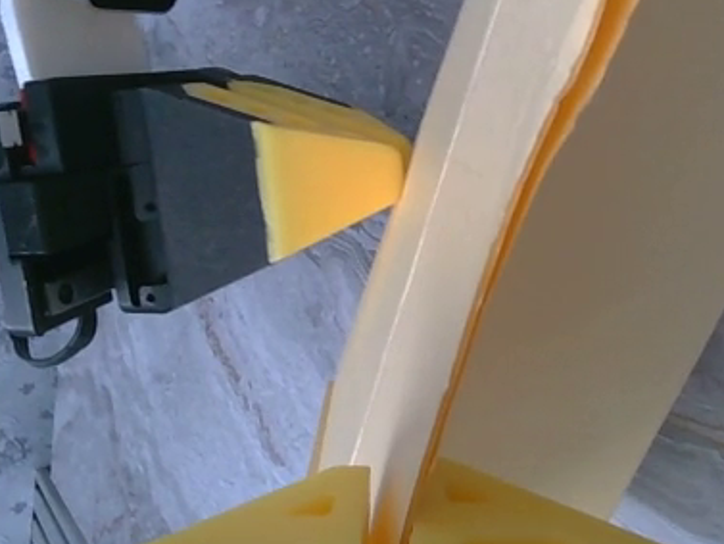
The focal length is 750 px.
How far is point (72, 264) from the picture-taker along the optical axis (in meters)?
0.210

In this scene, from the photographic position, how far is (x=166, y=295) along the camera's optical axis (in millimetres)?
207

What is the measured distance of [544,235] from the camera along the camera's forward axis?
118 mm

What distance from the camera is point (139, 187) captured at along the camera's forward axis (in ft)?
0.661

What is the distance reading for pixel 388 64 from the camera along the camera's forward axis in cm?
26.5

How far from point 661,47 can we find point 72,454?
62.0 centimetres

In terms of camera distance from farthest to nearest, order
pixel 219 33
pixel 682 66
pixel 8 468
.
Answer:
1. pixel 8 468
2. pixel 219 33
3. pixel 682 66

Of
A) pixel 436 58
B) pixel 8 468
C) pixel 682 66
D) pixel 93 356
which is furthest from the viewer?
pixel 8 468

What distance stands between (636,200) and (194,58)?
354 millimetres

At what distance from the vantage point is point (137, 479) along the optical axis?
19.30 inches

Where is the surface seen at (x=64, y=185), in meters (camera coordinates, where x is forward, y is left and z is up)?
(0.195, 0.077, 0.023)

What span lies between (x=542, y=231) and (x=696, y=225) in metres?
0.024

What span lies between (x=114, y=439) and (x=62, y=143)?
1.255ft

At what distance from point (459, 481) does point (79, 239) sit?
14.8 centimetres

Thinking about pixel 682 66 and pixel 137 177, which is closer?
pixel 682 66

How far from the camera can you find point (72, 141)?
19.5 centimetres

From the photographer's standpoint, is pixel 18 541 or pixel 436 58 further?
pixel 18 541

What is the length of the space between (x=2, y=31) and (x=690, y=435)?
69.2cm

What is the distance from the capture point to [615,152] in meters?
0.111

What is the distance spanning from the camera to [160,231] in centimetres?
20.2

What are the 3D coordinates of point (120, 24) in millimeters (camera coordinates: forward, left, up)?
(221, 73, 74)

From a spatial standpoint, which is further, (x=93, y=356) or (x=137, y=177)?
(x=93, y=356)

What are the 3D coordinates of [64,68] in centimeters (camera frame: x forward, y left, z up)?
(20.8, 8.4, 5.7)
